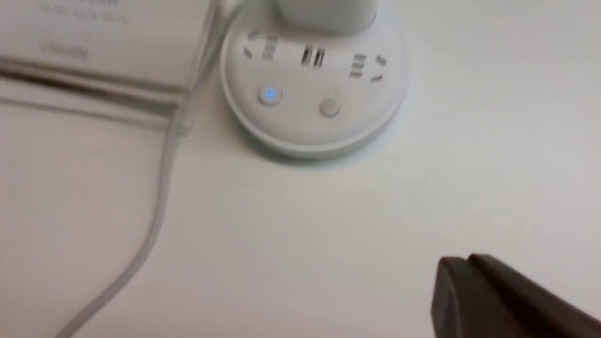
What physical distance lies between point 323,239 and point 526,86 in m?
0.18

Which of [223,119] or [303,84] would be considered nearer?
[303,84]

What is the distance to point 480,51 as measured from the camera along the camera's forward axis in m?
0.32

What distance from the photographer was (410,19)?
1.085ft

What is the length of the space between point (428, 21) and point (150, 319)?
0.988ft

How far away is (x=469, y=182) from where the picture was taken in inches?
11.84

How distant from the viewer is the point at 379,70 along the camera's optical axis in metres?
0.29

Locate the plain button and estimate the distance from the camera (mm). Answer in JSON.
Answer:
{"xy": [330, 109], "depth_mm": 287}

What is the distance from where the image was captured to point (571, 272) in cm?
28.3

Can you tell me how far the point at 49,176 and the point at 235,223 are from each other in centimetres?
15.3

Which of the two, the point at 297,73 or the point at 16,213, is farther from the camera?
the point at 16,213

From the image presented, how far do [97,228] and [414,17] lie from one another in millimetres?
289

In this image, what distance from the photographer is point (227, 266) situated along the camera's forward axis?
0.998ft

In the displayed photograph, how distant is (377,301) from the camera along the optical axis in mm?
290

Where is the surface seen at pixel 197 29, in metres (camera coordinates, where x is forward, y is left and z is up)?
(0.301, 0.079, 0.104)

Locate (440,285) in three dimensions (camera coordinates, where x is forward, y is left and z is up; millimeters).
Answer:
(95, -29, -24)

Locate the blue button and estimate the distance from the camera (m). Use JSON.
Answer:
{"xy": [269, 95], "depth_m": 0.291}

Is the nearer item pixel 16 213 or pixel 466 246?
pixel 466 246

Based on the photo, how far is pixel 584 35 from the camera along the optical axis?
12.42 inches
